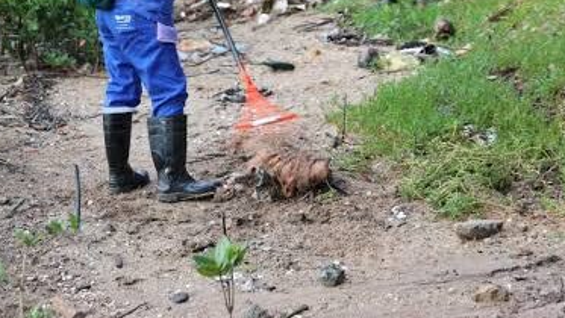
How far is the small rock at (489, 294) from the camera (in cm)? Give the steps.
Edge pixels: (473, 294), (511, 293)
Physical span ~ 14.6 cm
Span in the image = sqrt((511 - 473)**2 + (294 - 293)**2) = 38 px
Focal length ~ 1330 px
Depth = focal length * physical span / span in the image = 1330 * 14.6 / 38 = 511.0 cm
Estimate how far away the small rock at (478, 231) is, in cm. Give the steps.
Edge pixels: (454, 230), (503, 226)
Physical span ~ 22.2 cm
Span in the image = sqrt((503 - 454)**2 + (230 - 226)**2) = 49 px
Depth = focal length * physical span / span in the image = 1330 * 22.2 / 49 = 602.6 cm
